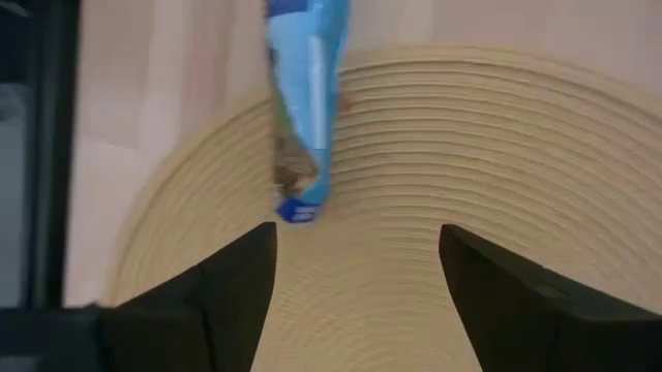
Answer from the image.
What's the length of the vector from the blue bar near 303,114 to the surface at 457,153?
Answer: ~78 mm
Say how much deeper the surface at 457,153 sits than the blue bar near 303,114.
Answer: ~27 mm
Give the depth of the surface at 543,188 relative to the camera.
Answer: ~157 mm
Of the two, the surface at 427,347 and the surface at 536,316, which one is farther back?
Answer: the surface at 427,347
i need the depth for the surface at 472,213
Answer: ~164 mm
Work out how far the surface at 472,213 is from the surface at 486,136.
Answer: ~38 mm
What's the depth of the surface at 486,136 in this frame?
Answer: ~159 mm
